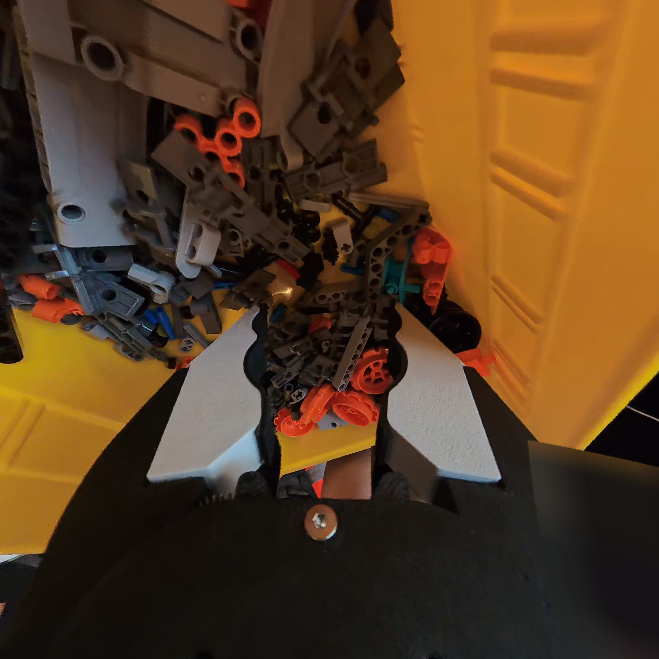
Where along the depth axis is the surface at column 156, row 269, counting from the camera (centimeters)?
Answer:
11.8 centimeters
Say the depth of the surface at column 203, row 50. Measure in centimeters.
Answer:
7.4 centimeters
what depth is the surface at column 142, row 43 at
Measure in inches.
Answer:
2.7 inches
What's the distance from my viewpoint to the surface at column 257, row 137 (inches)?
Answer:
3.6 inches
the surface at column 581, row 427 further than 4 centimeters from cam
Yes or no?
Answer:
yes
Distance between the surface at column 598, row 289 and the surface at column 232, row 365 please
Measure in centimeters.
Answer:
10.1 centimeters
